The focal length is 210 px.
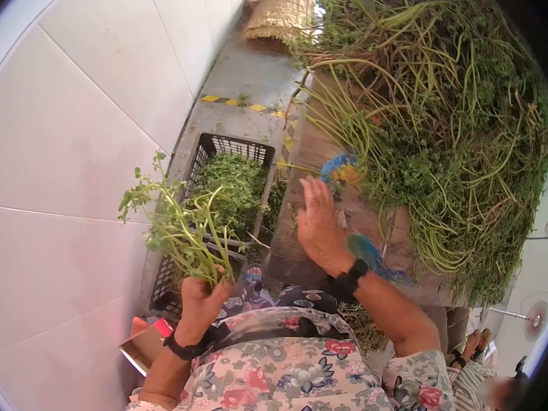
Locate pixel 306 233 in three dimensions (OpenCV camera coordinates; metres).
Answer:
(0.052, 0.044, 0.335)

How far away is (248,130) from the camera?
1193 millimetres

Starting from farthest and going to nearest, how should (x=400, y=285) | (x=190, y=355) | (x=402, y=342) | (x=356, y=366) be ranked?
1. (x=400, y=285)
2. (x=190, y=355)
3. (x=402, y=342)
4. (x=356, y=366)

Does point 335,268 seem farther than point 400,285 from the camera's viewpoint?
No

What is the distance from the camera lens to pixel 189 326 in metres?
0.25

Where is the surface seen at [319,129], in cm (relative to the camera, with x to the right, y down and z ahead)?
(9.2, -15.0, 39.4)

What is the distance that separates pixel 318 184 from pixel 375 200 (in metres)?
0.14

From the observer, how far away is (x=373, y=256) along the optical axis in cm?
39.4

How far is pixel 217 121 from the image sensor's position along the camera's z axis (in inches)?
45.79

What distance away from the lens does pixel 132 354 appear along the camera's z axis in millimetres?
771

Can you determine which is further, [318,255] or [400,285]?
[400,285]

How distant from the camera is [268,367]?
8.23 inches

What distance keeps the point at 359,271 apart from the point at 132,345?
3.924 ft

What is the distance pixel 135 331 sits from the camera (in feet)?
2.60

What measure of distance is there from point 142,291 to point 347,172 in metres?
1.22

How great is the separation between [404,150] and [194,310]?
501 mm

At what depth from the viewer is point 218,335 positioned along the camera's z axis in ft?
1.03

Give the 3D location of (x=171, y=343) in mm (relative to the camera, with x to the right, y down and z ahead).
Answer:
(-153, 213, 243)

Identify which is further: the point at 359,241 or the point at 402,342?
the point at 359,241

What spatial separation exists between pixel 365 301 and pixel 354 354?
86mm

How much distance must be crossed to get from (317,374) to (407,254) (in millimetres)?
352

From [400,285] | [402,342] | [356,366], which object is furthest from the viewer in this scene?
[400,285]

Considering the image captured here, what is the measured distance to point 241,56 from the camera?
4.066 feet
